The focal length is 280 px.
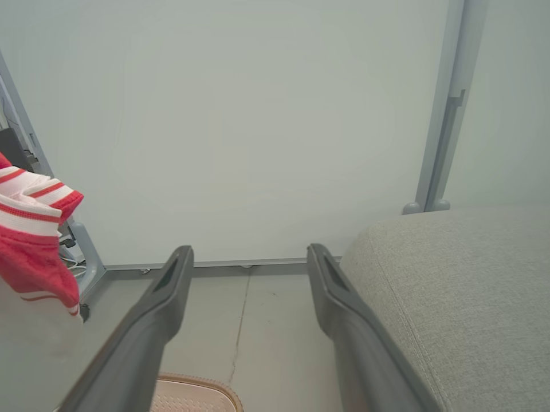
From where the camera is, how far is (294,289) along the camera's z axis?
828 mm

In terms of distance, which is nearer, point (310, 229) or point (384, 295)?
point (384, 295)

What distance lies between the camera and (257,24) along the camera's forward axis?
58.6 centimetres

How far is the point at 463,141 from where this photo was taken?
2.289ft

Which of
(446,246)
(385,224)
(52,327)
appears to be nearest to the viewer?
(52,327)

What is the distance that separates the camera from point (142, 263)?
84.4 cm

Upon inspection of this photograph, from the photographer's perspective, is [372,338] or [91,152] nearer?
[372,338]

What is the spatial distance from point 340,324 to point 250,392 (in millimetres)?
602

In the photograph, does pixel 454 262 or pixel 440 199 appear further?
pixel 440 199

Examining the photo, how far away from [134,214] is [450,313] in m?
0.75

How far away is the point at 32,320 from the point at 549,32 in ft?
3.03

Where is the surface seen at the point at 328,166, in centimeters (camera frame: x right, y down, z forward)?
(12.9, -9.6, 71.5)

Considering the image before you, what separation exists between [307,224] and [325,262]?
0.70 metres

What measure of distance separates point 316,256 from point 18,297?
19.9 centimetres

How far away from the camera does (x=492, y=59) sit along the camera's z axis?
0.62 m

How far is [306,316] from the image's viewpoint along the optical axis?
2.403 ft

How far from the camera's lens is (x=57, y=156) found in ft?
2.26

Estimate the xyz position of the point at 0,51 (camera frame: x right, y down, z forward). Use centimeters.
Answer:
(-61.6, -35.3, 57.8)

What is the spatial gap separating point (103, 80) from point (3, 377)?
2.497ft

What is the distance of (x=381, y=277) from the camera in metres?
0.38

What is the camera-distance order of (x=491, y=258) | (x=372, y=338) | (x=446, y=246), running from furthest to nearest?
(x=446, y=246), (x=491, y=258), (x=372, y=338)

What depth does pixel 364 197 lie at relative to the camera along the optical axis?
2.474 ft

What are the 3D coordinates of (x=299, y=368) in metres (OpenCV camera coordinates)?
(0.055, 0.361, 0.600)
